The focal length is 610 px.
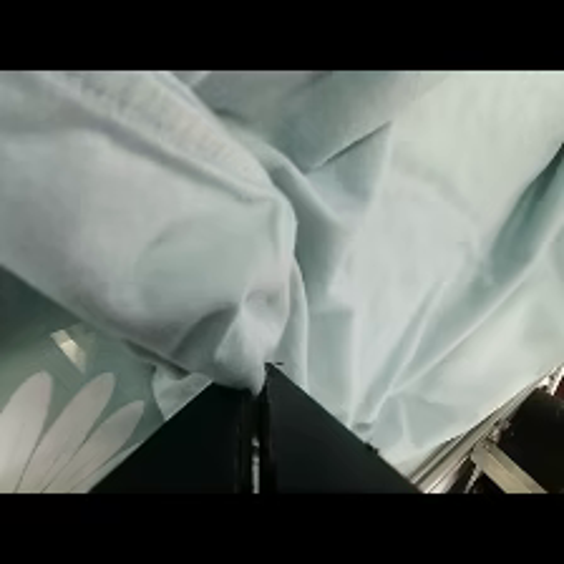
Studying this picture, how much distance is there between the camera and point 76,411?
176 mm

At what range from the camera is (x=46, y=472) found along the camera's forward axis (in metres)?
0.18

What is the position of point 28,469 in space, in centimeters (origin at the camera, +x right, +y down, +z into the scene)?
(-6.6, 5.0, 17.1)

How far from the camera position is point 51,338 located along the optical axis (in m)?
0.16

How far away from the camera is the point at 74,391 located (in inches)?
6.74

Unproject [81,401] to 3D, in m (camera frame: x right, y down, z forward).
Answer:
(-0.052, 0.032, 0.175)

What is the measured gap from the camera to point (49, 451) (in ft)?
0.57

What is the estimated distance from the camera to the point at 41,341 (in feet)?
0.51

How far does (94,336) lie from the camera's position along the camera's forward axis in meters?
0.17

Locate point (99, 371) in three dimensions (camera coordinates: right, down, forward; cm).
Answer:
(-4.7, 2.3, 17.5)

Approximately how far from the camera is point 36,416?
16.5 centimetres

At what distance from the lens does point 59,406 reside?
169 millimetres
